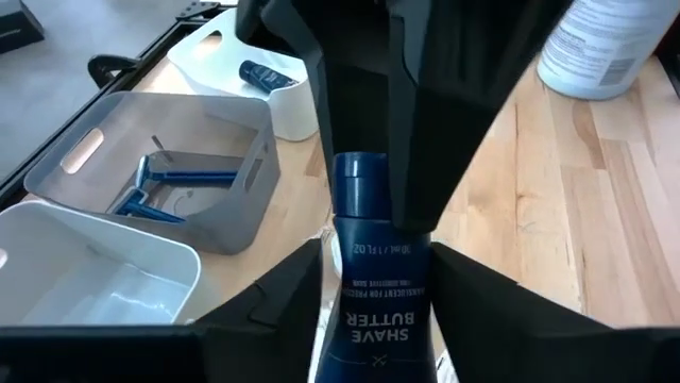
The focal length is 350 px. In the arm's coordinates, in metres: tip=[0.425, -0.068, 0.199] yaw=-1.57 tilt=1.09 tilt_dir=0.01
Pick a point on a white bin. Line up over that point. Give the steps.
White bin: pixel (92, 272)
Where the gripper would land: (374, 255)
Error right in the picture ≈ -0.252 m
Error up in the picture ≈ 0.104 m, ignoring height (the point only appears below the landing spot because of the viewpoint)
Picture right, in the arm's axes = (cos(yaw), sin(yaw)) = (cos(-1.57), sin(-1.57)) = (0.001, -1.000)
Picture up, in the arm's axes = (-sin(yaw), cos(yaw)) = (1.000, 0.001)
Move = error right × picture right + error up × picture up = -0.252 × (0.001, -1.000) + 0.104 × (1.000, 0.001) = (0.104, 0.252) m
Target = tip + move = (0.425, -0.068) + (0.104, 0.252) = (0.529, 0.184) m
Length of the move = √(0.104² + 0.252²) = 0.273 m
Lined up before moving (within 0.02 m)? 0.273 ≥ 0.02, so no
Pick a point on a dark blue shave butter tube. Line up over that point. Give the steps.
Dark blue shave butter tube: pixel (378, 339)
Where the gripper would land: (374, 255)
Error right in the picture ≈ 0.000 m
Error up in the picture ≈ -0.028 m
Picture right, in the arm's axes = (cos(yaw), sin(yaw)) = (cos(-1.57), sin(-1.57)) = (0.001, -1.000)
Picture up, in the arm's axes = (-sin(yaw), cos(yaw)) = (1.000, 0.001)
Move = error right × picture right + error up × picture up = 0.000 × (0.001, -1.000) + (-0.028) × (1.000, 0.001) = (-0.028, 0.000) m
Target = tip + move = (0.425, -0.068) + (-0.028, 0.000) = (0.397, -0.068) m
Length of the move = √((-0.028)² + 0.000²) = 0.028 m
Lined up before moving (within 0.02 m)? 0.028 ≥ 0.02, so no
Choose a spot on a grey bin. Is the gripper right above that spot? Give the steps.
Grey bin: pixel (204, 133)
Where the gripper would land: (374, 255)
Error right in the picture ≈ -0.179 m
Error up in the picture ≈ 0.271 m
Picture right, in the arm's axes = (cos(yaw), sin(yaw)) = (cos(-1.57), sin(-1.57)) = (0.001, -1.000)
Picture up, in the arm's axes = (-sin(yaw), cos(yaw)) = (1.000, 0.001)
Move = error right × picture right + error up × picture up = -0.179 × (0.001, -1.000) + 0.271 × (1.000, 0.001) = (0.271, 0.179) m
Target = tip + move = (0.425, -0.068) + (0.271, 0.179) = (0.696, 0.111) m
Length of the move = √(0.271² + 0.179²) = 0.325 m
Lined up (within 0.02 m)? 0.325 ≥ 0.02, so no
